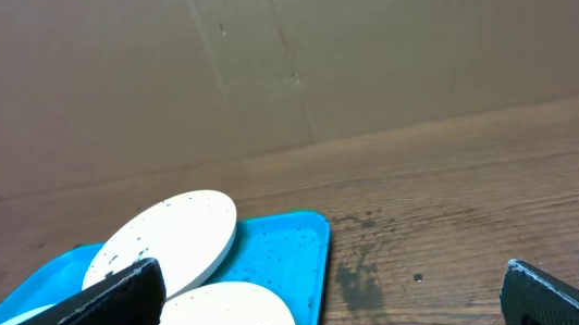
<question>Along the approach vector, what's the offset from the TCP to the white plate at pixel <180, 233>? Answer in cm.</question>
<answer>30.1</answer>
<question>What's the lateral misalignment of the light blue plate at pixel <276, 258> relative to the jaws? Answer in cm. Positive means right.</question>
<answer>-6.1</answer>
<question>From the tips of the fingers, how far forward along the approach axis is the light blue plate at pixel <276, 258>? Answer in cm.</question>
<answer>22.9</answer>
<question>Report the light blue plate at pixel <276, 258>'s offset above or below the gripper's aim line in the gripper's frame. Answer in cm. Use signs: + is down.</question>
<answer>19.8</answer>
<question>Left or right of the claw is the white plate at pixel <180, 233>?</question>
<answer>left</answer>
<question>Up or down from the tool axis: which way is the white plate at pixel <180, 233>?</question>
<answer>down</answer>
